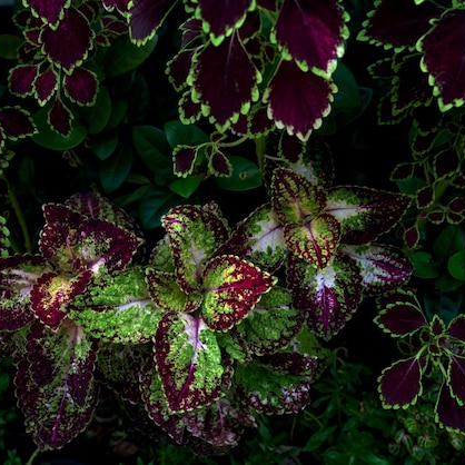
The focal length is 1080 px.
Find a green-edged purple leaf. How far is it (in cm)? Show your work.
Location: (57, 384)
Edge pixels: (52, 448), (66, 320)
Apparent size = √((66 - 52)² + (448 - 320)²) = 129 px
Physical size ≈ 11.1 cm
Depth = focal length × physical size / apparent size = 1080 × 11.1 / 129 = 92.9 cm
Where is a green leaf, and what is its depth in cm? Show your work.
Location: (126, 56)
Edge pixels: (104, 67), (156, 41)
Apparent size = √((156 - 104)² + (67 - 41)²) = 58 px
Physical size ≈ 5.4 cm
Depth = focal length × physical size / apparent size = 1080 × 5.4 / 58 = 100.6 cm
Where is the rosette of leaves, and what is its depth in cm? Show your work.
Location: (49, 312)
Edge pixels: (38, 445), (76, 196)
Apparent size = √((76 - 38)² + (445 - 196)²) = 252 px
Physical size ≈ 21.7 cm
Depth = focal length × physical size / apparent size = 1080 × 21.7 / 252 = 93.0 cm
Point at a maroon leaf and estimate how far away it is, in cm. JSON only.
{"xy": [464, 53], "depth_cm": 76.4}
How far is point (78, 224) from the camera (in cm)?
93.2
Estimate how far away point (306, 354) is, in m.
0.969
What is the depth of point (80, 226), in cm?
92.6
